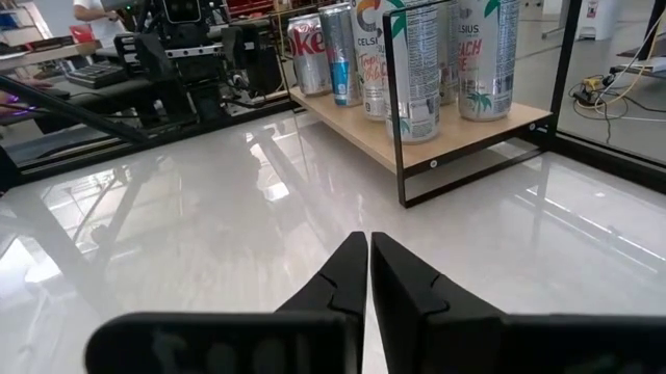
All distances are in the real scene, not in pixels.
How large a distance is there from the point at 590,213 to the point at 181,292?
0.368m

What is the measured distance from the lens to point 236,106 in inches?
27.73

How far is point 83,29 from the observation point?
2.162 meters

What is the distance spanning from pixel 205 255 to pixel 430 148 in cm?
25.2

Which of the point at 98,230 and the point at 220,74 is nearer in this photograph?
the point at 98,230

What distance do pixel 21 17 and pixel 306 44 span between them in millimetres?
3342

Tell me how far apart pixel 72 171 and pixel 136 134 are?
0.129m

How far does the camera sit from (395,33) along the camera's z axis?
0.291 metres

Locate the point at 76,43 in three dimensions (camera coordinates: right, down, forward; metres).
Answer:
(-1.606, -0.891, 2.062)

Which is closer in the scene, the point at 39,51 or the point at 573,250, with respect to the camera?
the point at 573,250

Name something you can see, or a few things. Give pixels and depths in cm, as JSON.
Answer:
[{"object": "thin black leg", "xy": [401, 177], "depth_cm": 32.2}]

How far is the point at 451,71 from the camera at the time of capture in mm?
408

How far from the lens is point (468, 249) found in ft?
0.930

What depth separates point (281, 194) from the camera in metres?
0.412

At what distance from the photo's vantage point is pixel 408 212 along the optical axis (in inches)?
13.47

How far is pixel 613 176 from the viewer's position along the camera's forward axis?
33.6 cm

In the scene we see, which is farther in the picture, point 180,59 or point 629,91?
point 629,91

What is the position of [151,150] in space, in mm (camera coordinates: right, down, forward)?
(-352, -72, 637)
